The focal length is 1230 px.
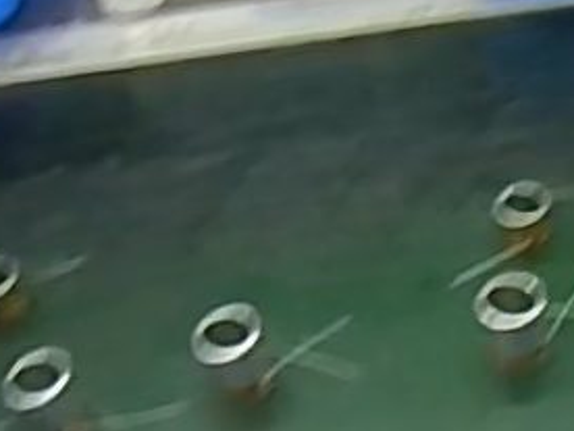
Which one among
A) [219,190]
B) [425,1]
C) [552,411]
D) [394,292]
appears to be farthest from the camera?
[425,1]

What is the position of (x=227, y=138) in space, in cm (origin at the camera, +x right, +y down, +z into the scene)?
(-2.6, -3.5, 56.0)

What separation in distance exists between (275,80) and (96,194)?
102mm

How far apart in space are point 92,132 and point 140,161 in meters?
0.040

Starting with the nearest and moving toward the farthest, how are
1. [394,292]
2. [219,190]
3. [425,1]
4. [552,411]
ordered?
[552,411] < [394,292] < [219,190] < [425,1]

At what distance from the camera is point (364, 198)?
51.7cm

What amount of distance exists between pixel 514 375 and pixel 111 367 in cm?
14.9

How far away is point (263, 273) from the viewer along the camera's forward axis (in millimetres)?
490

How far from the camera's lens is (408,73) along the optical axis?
1.824 feet

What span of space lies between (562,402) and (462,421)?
35mm

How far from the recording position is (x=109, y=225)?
0.529 metres

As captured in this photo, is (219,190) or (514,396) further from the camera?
(219,190)

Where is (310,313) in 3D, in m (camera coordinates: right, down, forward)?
(0.009, 0.037, 0.464)

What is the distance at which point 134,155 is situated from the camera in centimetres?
56.0

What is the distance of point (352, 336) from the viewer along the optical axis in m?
0.452

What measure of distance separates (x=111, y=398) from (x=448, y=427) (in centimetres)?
12.3

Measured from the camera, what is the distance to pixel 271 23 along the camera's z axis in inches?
24.34

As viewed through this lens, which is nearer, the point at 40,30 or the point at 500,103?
the point at 500,103

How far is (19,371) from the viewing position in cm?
43.6

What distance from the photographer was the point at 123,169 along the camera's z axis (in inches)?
21.88

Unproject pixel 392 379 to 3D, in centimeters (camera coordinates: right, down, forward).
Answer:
(3.8, 5.9, 43.7)

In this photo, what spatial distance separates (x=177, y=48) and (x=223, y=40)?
0.023 metres
